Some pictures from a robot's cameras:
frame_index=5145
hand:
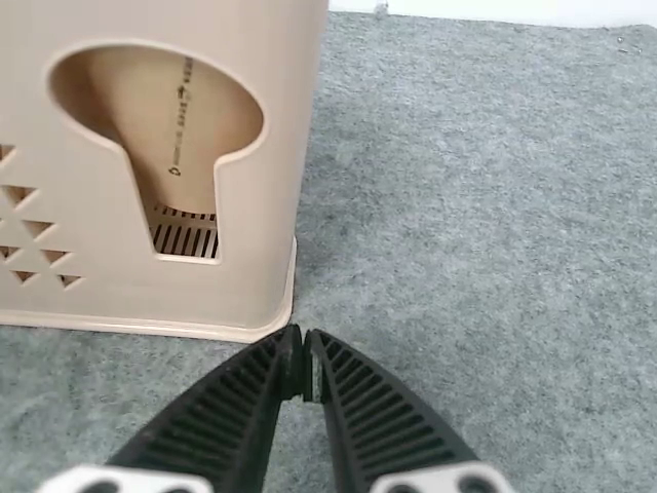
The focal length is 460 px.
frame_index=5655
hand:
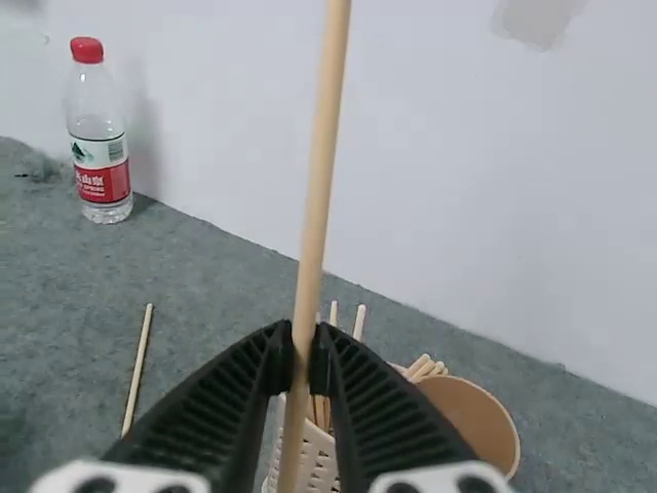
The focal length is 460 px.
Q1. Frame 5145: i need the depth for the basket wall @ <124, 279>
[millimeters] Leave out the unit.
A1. 153

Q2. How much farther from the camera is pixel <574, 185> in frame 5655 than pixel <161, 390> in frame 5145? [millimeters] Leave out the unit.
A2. 298

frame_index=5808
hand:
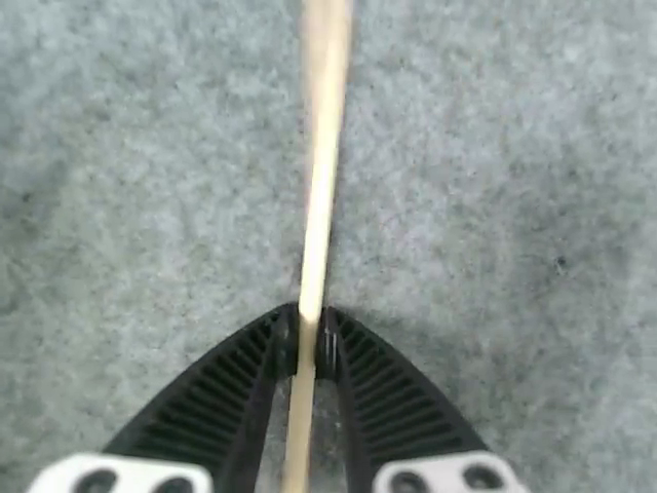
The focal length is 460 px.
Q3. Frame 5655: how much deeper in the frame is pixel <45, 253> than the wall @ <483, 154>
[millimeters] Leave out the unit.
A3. 89

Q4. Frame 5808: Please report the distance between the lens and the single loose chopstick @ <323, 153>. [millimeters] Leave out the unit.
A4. 130

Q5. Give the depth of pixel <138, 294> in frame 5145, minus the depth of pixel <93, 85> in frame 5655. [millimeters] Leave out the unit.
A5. -377

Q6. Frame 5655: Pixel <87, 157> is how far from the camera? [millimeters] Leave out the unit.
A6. 571

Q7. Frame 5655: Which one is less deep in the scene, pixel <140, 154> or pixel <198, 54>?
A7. pixel <198, 54>

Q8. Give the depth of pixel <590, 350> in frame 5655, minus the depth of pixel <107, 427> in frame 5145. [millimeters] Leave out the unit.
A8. 403

